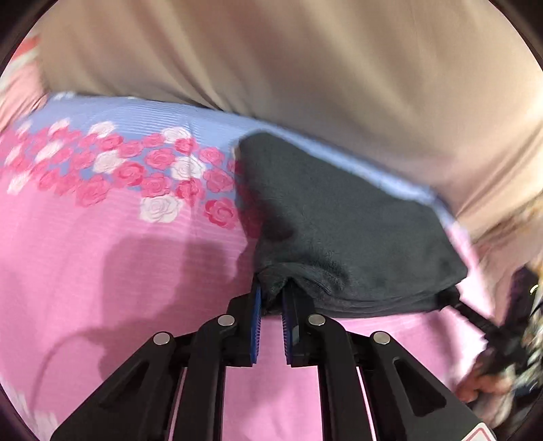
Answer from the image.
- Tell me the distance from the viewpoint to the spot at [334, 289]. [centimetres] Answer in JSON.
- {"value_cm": 12.0}
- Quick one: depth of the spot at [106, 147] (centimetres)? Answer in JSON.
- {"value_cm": 15.9}
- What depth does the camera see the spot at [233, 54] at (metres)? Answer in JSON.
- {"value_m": 0.179}
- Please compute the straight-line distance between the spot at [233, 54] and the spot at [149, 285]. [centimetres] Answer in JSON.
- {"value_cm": 25.0}
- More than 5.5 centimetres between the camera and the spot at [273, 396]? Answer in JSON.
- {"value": true}
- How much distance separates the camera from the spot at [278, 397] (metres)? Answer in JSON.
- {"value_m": 0.101}
